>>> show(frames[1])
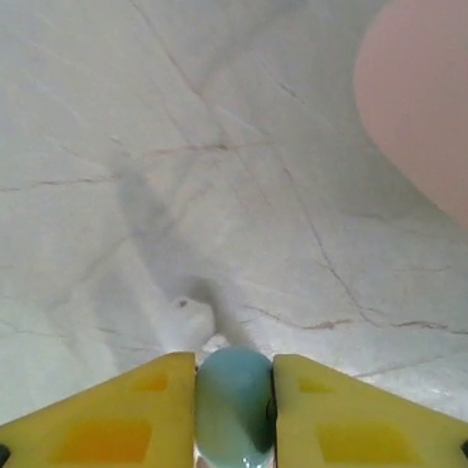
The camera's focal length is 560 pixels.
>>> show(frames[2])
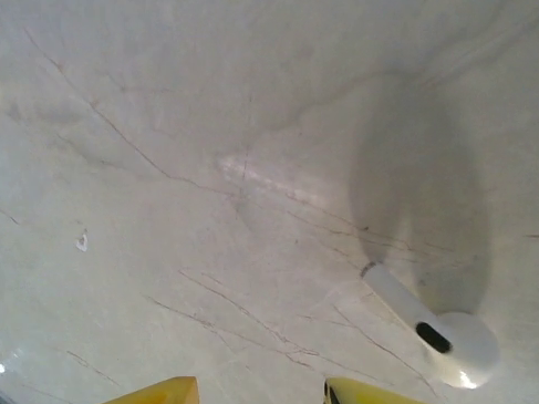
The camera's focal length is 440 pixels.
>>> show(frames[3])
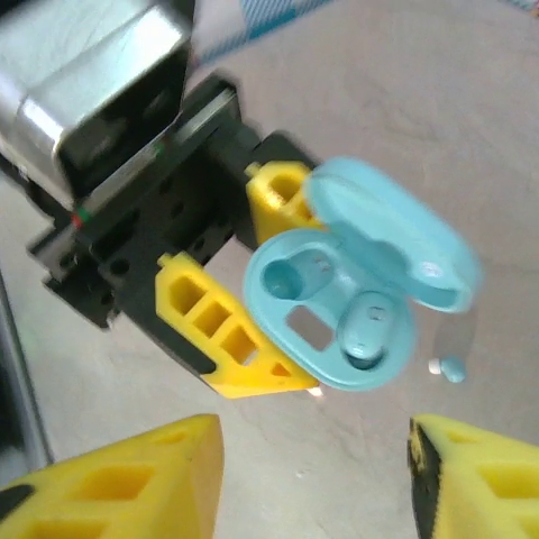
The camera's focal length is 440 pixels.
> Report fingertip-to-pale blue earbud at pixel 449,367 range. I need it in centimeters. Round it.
27 centimeters
